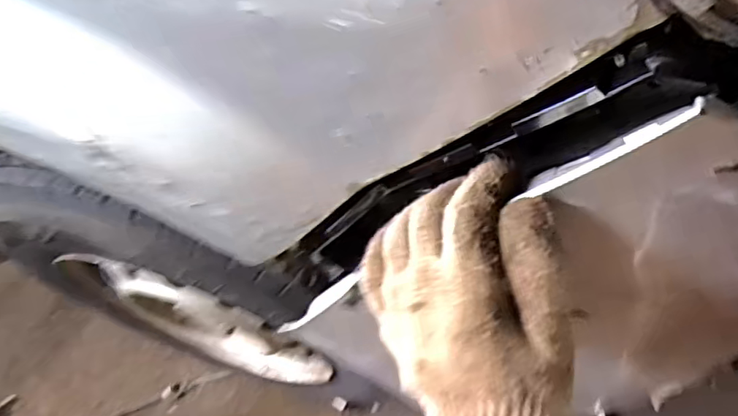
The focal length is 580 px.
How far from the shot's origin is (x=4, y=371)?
1142 millimetres

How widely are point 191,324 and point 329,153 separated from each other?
0.634m

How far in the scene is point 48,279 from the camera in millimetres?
828

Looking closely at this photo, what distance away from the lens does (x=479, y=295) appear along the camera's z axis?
24.6 cm

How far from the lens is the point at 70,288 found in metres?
0.847

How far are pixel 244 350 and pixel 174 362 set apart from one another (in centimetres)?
39.7

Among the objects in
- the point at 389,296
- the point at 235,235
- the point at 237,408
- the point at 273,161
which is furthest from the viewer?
the point at 237,408

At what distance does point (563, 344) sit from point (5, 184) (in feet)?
1.772

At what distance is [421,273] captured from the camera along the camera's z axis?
268mm

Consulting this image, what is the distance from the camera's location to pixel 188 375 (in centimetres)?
118.6

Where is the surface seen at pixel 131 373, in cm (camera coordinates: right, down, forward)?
(-48.5, 33.8, 117.8)

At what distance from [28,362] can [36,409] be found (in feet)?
0.310

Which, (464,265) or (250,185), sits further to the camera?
(250,185)

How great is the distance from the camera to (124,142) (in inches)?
12.96

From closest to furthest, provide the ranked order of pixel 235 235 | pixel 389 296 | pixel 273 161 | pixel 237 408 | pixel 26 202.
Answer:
pixel 389 296, pixel 273 161, pixel 235 235, pixel 26 202, pixel 237 408

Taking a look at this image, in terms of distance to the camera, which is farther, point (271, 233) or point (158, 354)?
point (158, 354)

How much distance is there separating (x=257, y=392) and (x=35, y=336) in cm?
47.7

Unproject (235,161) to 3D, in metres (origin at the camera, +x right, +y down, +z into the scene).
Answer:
(-0.074, -0.026, 0.329)

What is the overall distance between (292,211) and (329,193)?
0.027 meters

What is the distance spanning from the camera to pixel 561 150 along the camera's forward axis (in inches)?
12.01

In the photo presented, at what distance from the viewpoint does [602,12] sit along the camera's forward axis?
0.209 meters

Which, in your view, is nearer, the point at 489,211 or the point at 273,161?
the point at 489,211

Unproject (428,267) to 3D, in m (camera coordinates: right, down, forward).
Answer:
(0.028, 0.028, 0.264)
